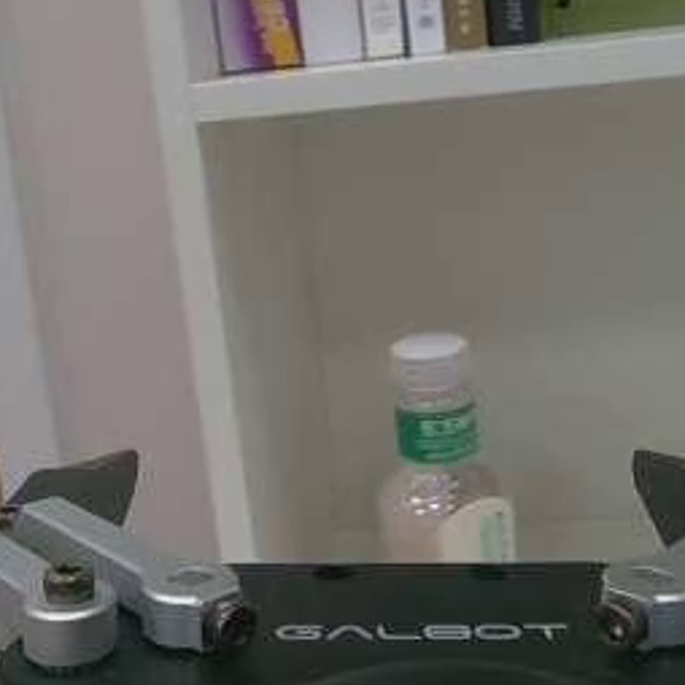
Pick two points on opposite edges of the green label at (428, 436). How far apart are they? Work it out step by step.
Real span ≈ 3.8 cm
Endpoints: (400, 439), (476, 433)
Apparent span = √((476 - 400)² + (439 - 433)²) = 76 px
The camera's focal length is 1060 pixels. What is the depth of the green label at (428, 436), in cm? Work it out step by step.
Distance = focal length · real span / apparent span = 1060 · 3.8 / 76 = 53.0 cm
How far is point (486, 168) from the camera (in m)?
0.72
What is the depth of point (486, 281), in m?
0.74
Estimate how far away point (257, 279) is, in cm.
59.3
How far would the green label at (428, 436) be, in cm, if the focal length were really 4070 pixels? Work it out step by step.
Distance = focal length · real span / apparent span = 4070 · 3.8 / 76 = 203.5 cm
